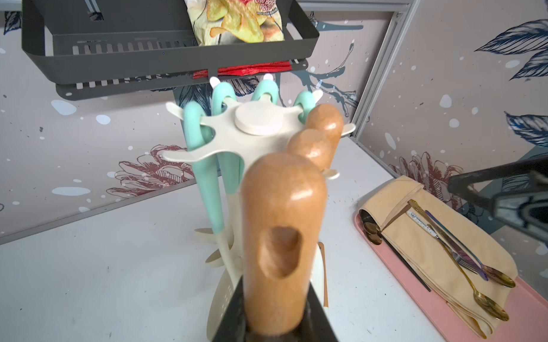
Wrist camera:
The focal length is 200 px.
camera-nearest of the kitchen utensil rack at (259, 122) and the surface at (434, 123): the kitchen utensil rack at (259, 122)
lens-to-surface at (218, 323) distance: 26.7 centimeters
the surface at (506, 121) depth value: 47.7 centimeters
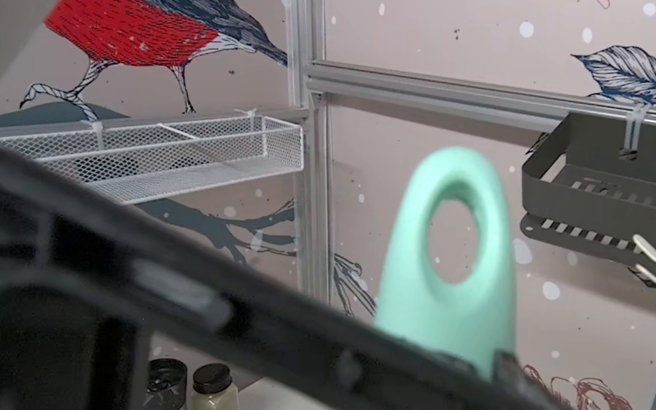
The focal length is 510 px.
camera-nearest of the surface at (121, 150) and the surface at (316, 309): the surface at (316, 309)
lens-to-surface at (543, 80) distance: 56.6 centimeters
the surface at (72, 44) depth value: 60.1 centimeters
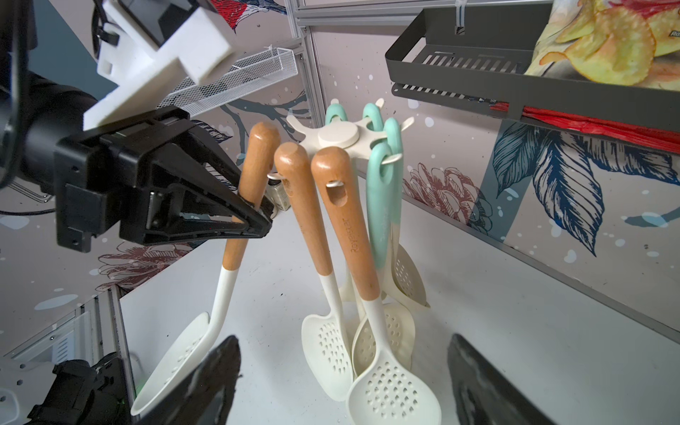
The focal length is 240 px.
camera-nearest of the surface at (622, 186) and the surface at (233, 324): the surface at (622, 186)
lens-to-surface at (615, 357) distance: 37.9 centimeters
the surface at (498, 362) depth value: 39.6 centimeters
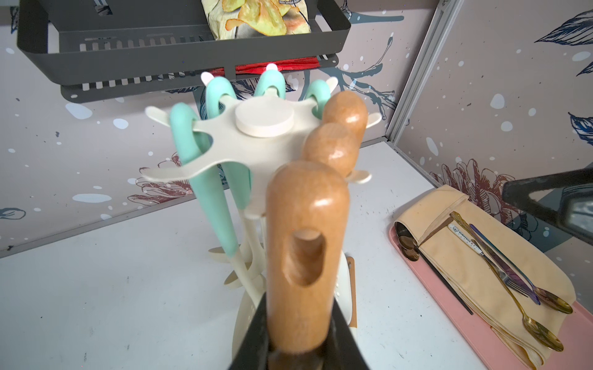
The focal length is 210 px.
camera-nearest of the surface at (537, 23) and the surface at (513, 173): the surface at (537, 23)
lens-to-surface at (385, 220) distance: 54.7 centimeters
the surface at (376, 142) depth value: 79.0 centimeters
